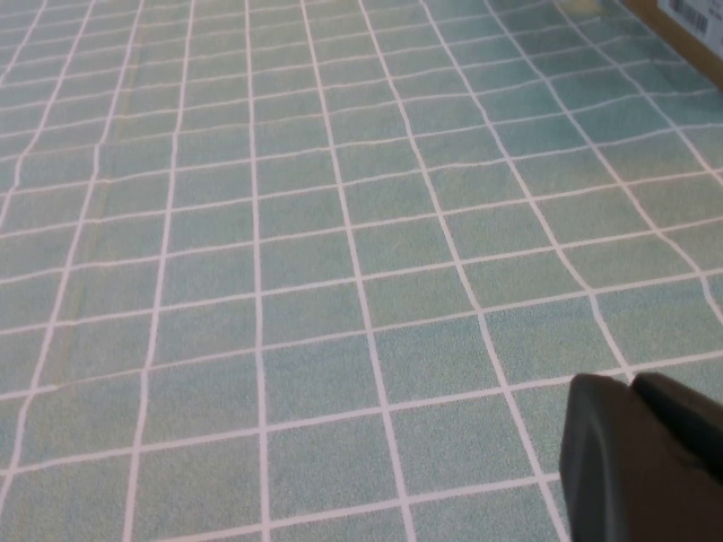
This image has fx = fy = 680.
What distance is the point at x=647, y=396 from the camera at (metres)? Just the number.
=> 0.100
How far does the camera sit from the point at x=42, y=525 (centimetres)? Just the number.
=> 23.9
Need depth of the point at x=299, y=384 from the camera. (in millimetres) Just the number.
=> 271
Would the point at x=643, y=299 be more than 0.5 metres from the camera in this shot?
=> no
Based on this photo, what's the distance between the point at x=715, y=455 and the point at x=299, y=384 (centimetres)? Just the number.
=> 19.9
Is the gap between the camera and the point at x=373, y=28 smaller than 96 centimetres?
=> yes
